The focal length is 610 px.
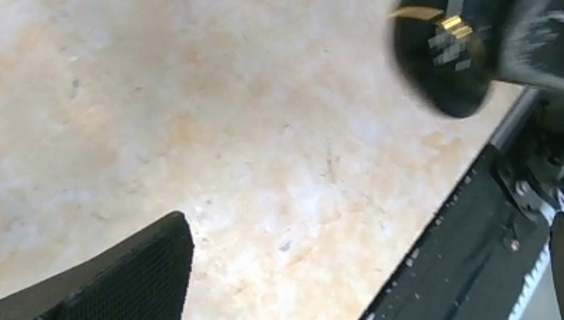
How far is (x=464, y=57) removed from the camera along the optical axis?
0.528 feet

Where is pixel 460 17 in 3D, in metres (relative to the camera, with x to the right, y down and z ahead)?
(0.047, -0.038, 0.156)

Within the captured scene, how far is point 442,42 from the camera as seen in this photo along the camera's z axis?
0.511 feet

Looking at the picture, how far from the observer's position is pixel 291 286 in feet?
1.305

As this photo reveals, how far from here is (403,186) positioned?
46.5 centimetres

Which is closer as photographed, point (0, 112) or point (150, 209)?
point (0, 112)

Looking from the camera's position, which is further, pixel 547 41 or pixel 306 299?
pixel 306 299

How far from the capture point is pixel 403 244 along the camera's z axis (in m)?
0.456

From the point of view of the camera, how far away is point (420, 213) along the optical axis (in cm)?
47.1

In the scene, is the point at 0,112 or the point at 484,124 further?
the point at 484,124

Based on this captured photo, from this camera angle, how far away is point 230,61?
395 millimetres

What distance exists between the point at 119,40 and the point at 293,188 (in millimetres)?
141

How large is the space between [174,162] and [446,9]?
9.37 inches

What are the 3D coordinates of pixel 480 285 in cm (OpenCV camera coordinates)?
(16.5, 10.4, 49.0)

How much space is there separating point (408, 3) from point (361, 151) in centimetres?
29.0

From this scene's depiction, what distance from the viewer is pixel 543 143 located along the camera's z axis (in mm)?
552

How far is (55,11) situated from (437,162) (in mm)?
299

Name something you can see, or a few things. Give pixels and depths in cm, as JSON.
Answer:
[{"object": "case", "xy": [447, 44], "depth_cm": 15.6}]
